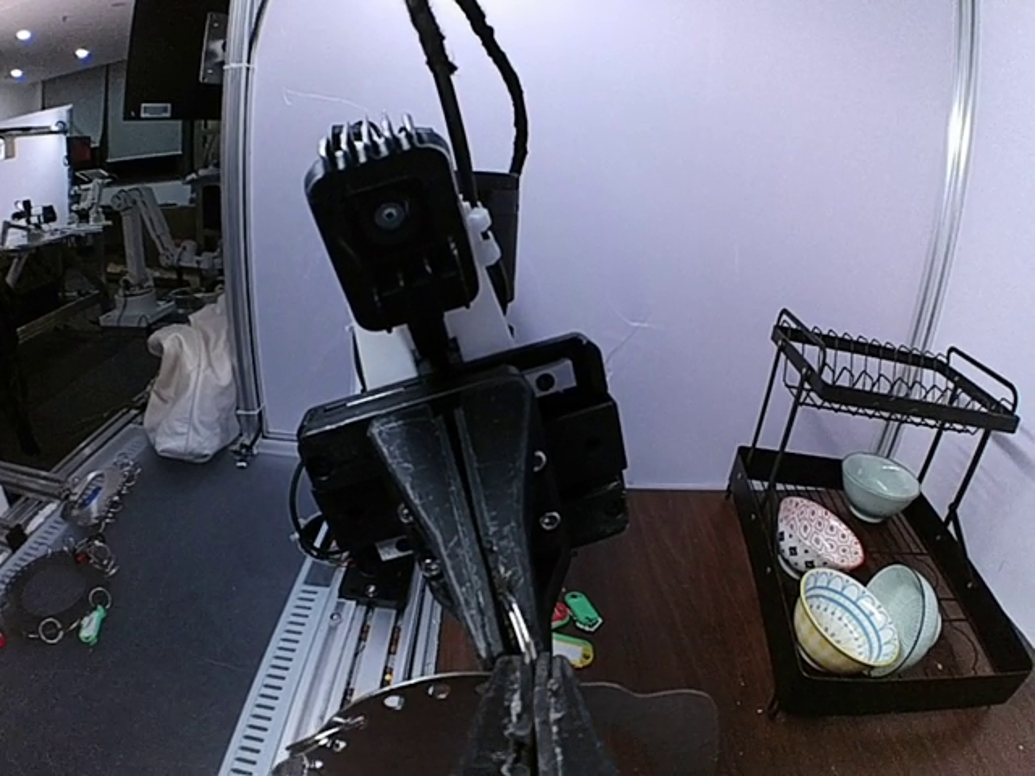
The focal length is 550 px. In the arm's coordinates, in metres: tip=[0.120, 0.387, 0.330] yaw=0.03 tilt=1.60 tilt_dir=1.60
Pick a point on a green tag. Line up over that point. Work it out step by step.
Green tag: pixel (587, 618)
Spot straight below the gripper: below the picture
Gap right in the picture ~ 0.084 m
Gap up in the picture ~ 0.316 m
Picture right, in the arm's axes = (cos(yaw), sin(yaw)) = (cos(0.03), sin(0.03)) = (1.000, 0.030)
Picture up, in the arm's axes = (-sin(yaw), cos(yaw)) = (-0.030, 1.000)
Move = gap right * picture right + gap up * picture up = 0.084 * (1.000, 0.030) + 0.316 * (-0.030, 1.000) = (0.075, 0.319) m
Target = tip + move = (0.120, 0.387) + (0.075, 0.319) = (0.195, 0.706) m
Distance to move = sqrt(0.075**2 + 0.319**2) = 0.328 m
Lined up already (within 0.02 m)? 0.328 >= 0.02, so no
